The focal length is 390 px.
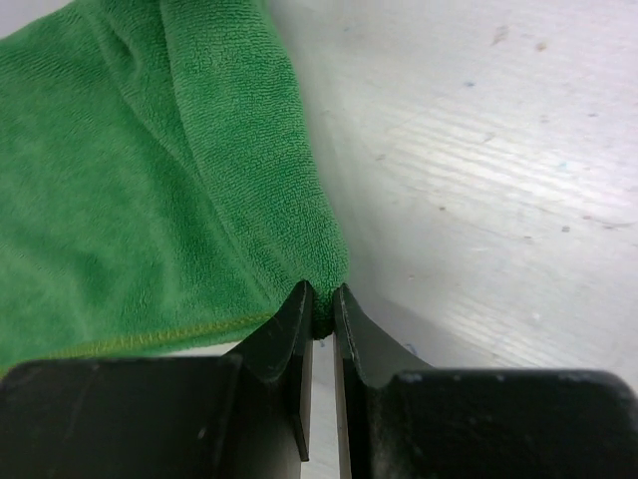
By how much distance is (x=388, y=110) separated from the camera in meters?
0.16

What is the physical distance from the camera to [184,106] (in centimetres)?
15.2

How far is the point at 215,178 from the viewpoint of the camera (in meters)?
0.15

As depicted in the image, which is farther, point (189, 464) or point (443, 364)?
point (443, 364)

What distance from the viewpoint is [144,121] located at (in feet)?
0.53

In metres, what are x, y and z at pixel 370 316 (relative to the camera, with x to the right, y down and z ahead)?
(0.018, 0.030, 0.167)

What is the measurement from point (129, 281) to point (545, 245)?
0.577 feet

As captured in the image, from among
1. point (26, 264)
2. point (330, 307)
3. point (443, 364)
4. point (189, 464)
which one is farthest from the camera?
point (26, 264)

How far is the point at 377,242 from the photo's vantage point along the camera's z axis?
0.16 m

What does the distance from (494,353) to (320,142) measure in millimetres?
112

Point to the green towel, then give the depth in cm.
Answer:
[120,180], 17.3 cm

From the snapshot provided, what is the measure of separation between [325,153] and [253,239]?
48 mm

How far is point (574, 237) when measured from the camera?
147 mm

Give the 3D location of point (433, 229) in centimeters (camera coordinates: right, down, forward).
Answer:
(4.3, -0.7, 15.9)

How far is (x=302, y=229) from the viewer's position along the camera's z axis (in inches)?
5.67

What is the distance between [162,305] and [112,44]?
0.11 metres

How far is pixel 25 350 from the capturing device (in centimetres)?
20.3

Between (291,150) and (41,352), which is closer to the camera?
(291,150)
